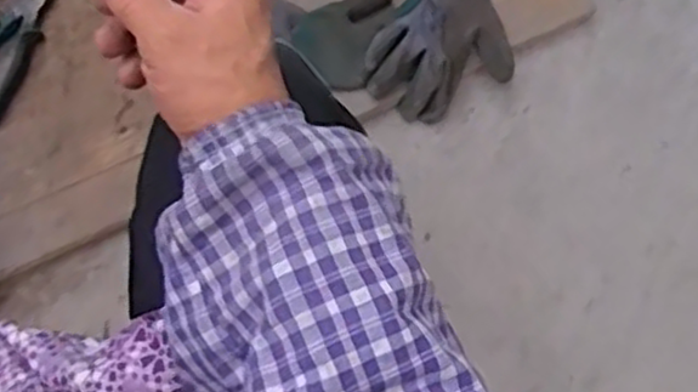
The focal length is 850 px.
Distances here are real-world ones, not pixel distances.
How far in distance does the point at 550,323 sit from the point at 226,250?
613 mm

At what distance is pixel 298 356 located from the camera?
0.349m

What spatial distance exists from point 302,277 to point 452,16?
0.634 metres

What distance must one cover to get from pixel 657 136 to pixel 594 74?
0.316 feet

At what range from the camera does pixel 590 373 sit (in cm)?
90.3

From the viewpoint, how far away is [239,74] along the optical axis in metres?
0.388

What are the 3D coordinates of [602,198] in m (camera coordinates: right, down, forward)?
(0.276, 0.002, 0.943)

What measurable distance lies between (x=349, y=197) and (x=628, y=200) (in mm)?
652

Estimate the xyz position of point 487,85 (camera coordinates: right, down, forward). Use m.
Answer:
(0.154, -0.124, 0.960)

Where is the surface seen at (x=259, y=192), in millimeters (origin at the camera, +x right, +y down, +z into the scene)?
(-40, -2, 373)

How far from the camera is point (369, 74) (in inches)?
36.14

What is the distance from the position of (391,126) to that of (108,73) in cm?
32.3

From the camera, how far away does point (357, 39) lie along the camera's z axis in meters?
0.935

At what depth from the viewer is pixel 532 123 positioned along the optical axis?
955 millimetres

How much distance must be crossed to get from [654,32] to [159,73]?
73.7 centimetres

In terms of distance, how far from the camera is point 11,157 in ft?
3.106

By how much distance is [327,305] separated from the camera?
1.149 ft

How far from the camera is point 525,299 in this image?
92.3 cm
